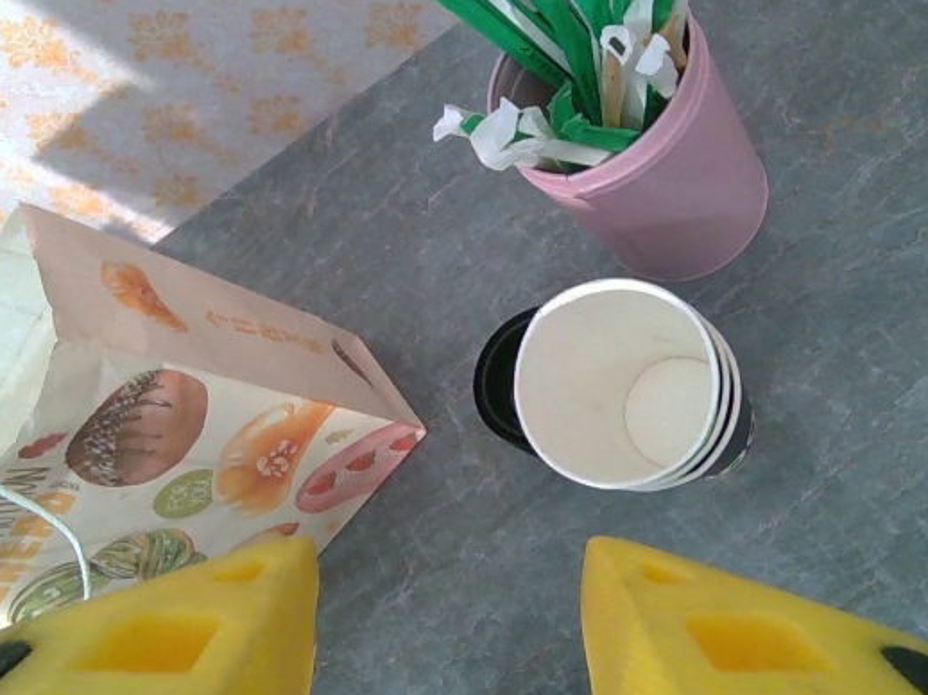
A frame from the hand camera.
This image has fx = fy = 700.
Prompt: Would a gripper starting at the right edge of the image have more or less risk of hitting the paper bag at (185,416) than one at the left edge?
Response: less

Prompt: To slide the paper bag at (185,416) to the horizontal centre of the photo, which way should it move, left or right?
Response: right

